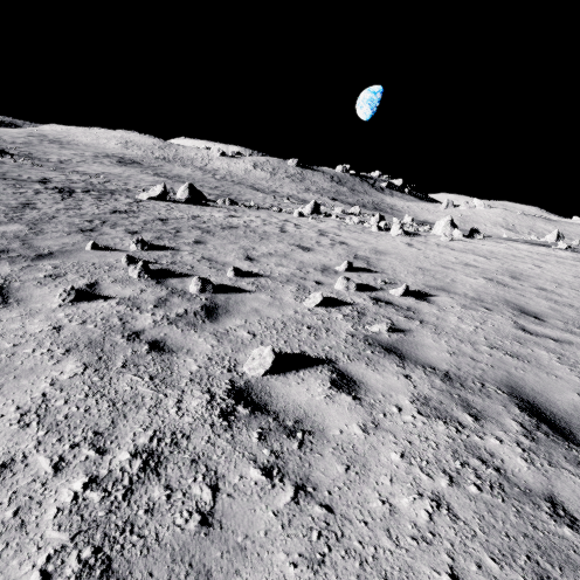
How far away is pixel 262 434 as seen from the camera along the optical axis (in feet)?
9.55

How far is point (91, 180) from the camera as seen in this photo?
98.1 ft

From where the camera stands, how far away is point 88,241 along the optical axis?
907 cm

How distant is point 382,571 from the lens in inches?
77.5

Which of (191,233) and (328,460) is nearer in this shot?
(328,460)

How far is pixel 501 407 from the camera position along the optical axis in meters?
3.65

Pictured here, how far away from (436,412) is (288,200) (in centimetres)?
4518

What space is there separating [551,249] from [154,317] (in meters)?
18.4

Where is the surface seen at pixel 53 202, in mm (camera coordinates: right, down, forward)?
(-9542, -3544, 15425)

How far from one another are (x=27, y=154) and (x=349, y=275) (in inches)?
2067

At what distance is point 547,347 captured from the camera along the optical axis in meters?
5.38

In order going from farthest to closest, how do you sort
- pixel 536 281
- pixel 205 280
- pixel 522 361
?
pixel 536 281 → pixel 205 280 → pixel 522 361

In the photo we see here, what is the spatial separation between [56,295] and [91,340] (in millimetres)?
1714

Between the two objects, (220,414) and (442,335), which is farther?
(442,335)

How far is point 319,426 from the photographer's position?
10.1 feet

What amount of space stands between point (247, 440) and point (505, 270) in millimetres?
10879

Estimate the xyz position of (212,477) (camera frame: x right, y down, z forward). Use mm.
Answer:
(-491, 1197, 2454)

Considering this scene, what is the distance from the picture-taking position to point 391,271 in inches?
374

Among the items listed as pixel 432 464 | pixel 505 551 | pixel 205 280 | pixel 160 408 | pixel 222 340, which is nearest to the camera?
pixel 505 551

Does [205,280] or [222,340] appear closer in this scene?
[222,340]

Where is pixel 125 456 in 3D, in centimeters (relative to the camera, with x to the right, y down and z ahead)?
(-108, 110, 255)

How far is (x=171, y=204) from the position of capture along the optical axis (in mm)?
22785

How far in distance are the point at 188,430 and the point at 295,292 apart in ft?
13.4
